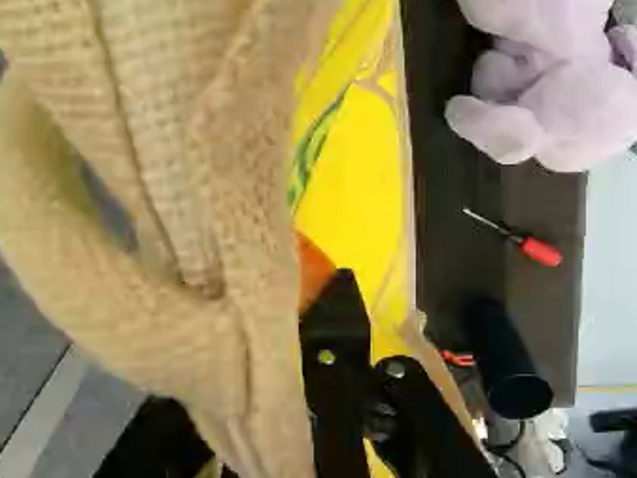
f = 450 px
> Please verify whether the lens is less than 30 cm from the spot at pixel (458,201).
no
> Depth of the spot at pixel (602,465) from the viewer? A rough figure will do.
213 cm
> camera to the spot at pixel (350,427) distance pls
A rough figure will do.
12 cm
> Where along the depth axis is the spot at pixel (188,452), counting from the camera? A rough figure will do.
12 cm
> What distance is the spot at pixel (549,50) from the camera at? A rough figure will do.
45 cm
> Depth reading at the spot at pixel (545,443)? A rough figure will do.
119 cm
